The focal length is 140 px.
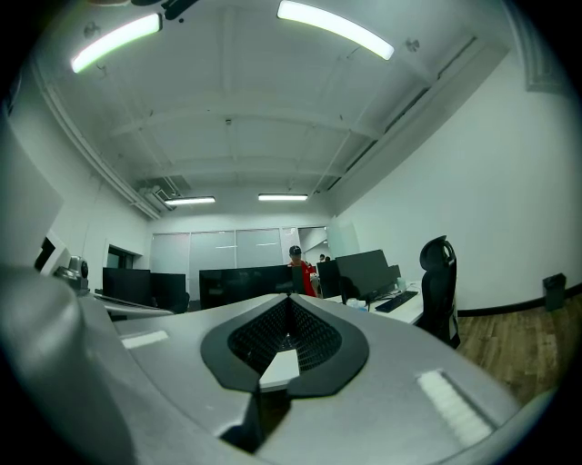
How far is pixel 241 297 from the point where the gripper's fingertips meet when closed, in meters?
0.82

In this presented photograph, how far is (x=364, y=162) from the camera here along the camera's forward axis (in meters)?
2.74

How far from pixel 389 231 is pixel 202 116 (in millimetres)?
3810

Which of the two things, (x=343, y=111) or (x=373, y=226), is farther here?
(x=373, y=226)

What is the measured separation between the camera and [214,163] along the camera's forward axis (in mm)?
2642

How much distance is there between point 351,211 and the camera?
129.76 inches

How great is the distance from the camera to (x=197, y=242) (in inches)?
119.62

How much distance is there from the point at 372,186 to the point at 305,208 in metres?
1.96

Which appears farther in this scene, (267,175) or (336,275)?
(267,175)

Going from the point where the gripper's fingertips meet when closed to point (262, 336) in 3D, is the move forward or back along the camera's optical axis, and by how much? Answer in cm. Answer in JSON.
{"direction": "back", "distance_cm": 3.8}

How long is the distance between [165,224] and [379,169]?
530.9 cm

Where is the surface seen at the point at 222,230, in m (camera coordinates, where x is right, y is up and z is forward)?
(-1.752, -0.046, 3.277)

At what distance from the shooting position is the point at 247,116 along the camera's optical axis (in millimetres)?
1789

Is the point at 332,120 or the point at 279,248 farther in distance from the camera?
the point at 279,248

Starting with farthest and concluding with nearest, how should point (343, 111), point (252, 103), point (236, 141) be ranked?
point (236, 141) → point (343, 111) → point (252, 103)

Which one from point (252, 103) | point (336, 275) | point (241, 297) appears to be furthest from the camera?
point (252, 103)

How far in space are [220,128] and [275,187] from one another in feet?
7.28

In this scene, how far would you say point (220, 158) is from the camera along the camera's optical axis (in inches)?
106.30

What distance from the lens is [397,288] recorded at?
1.19 m

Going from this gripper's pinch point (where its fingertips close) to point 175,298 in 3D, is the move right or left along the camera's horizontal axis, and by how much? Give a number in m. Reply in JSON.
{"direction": "left", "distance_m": 1.080}

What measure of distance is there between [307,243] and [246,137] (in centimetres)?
299.1

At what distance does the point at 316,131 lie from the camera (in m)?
2.32

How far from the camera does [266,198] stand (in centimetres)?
299.7

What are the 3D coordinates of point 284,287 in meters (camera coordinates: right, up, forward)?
(-0.046, -0.388, 0.857)

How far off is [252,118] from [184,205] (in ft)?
9.66

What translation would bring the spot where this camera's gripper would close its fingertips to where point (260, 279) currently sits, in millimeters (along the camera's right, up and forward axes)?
(-189, -273, 731)

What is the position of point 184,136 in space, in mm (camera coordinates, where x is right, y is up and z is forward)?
(-1993, 1714, 1880)
